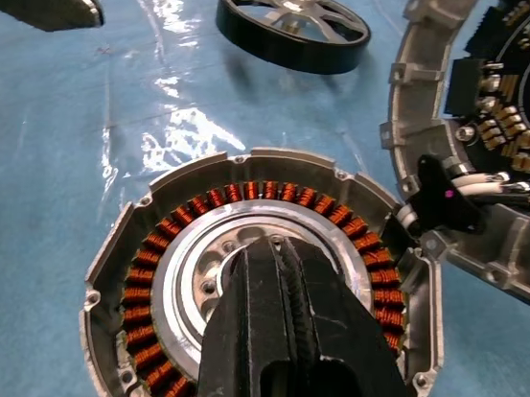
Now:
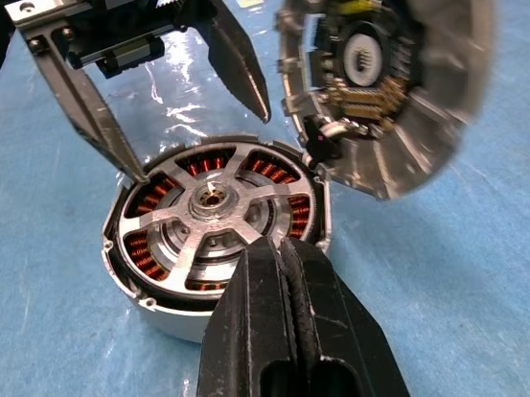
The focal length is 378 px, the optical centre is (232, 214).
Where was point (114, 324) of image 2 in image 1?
out of view
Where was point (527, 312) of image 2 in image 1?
out of view
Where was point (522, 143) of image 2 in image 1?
out of view
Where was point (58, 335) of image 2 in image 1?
out of view
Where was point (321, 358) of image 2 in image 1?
on the gripper
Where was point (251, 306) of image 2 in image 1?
on the gripper
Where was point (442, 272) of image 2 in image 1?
out of view
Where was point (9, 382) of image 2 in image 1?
out of view
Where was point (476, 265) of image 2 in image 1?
out of view
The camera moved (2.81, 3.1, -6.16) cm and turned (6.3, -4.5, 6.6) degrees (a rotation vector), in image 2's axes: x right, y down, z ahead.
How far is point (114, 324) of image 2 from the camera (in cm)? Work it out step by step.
Same point in image 1: out of view, so can't triangulate
Estimated depth: about 16.7 cm
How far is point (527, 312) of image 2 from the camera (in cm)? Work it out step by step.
Same point in image 1: out of view, so can't triangulate
Estimated depth: about 13.5 cm
